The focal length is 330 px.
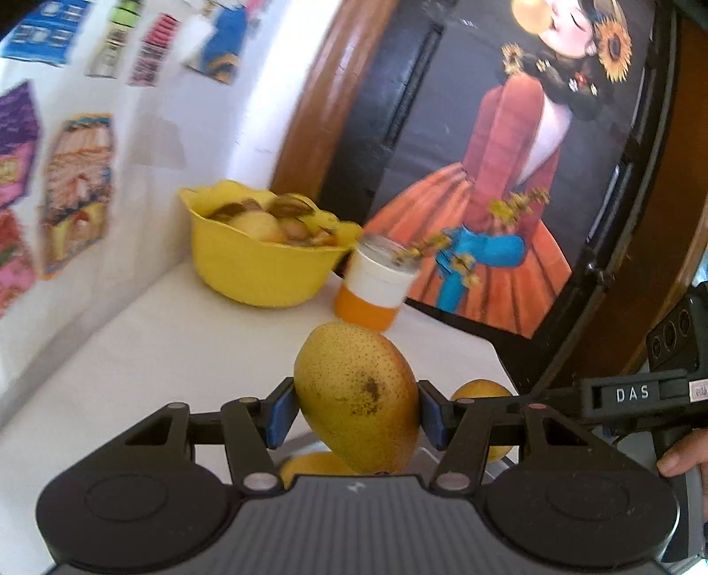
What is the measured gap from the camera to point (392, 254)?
0.363m

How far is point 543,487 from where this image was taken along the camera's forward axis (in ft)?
0.168

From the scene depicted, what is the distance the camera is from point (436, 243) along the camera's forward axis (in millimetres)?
335

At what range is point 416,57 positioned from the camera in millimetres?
523

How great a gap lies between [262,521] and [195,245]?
323mm

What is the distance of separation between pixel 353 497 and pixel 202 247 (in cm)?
31.0

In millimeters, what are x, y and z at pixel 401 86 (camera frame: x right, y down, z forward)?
(90, -450, 555)

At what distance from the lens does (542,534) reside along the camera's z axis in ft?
0.130

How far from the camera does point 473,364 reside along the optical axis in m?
0.431

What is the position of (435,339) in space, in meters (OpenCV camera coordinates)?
(0.112, 0.045, 0.455)

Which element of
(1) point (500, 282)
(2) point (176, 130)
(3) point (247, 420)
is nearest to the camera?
(3) point (247, 420)

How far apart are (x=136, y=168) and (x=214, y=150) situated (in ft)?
0.557

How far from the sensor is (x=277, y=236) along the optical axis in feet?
0.986

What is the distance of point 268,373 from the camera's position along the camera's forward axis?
27.7 cm

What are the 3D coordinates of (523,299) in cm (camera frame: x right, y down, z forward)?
(45.1, -2.0, 80.8)

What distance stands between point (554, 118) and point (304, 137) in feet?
1.989

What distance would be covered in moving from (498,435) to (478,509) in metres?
0.044

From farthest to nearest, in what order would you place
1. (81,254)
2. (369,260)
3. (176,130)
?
(369,260) → (176,130) → (81,254)

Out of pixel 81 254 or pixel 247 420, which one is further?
pixel 81 254

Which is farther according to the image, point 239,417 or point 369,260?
point 369,260

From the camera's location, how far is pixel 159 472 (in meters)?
0.055

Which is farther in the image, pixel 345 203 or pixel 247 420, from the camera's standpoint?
pixel 345 203

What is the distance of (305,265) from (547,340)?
862 mm
